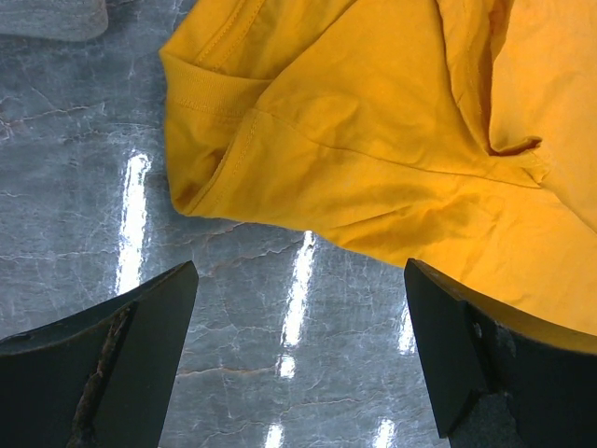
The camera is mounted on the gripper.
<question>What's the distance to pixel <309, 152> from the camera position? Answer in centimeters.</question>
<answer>Maybe 19.5 cm.</answer>
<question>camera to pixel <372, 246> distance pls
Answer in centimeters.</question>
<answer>Pixel <372, 246> sits about 21.8 cm away.</answer>
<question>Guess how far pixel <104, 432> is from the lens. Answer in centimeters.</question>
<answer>It's about 8.2 cm away.</answer>
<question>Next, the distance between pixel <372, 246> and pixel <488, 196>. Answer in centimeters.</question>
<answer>About 8.7 cm.</answer>
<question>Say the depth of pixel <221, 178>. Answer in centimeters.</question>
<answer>About 18.1 cm from the camera.</answer>
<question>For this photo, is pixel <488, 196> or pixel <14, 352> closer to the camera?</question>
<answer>Pixel <14, 352> sits closer.</answer>
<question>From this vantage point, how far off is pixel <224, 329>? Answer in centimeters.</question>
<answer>It's about 21.6 cm away.</answer>
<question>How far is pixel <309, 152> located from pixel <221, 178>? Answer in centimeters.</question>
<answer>Around 4.8 cm, point to point.</answer>
